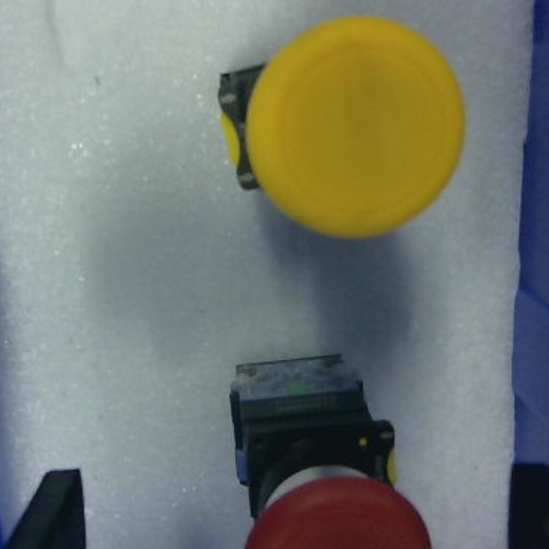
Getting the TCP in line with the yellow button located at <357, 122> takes 0.009 m right and 0.081 m up.
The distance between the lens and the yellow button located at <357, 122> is 0.119 m.
